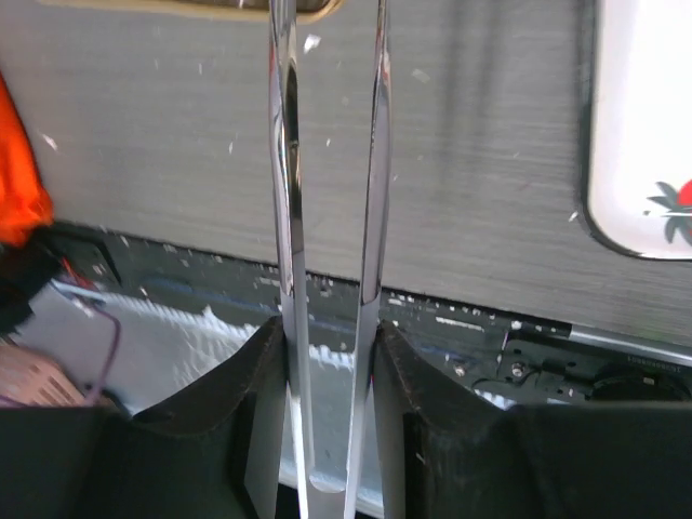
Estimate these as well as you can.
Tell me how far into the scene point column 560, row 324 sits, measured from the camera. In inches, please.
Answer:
13.8 inches from the camera.
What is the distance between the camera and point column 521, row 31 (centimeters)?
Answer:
The depth is 22.5 centimeters.
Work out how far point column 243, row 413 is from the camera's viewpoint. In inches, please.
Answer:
2.8 inches, roughly.
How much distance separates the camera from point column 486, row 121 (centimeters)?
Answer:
The camera is 26.2 centimeters from point column 486, row 121.
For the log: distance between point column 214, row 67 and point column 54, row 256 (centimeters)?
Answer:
Somewhere around 35.4 centimeters.
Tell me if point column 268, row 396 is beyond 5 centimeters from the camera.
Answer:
yes
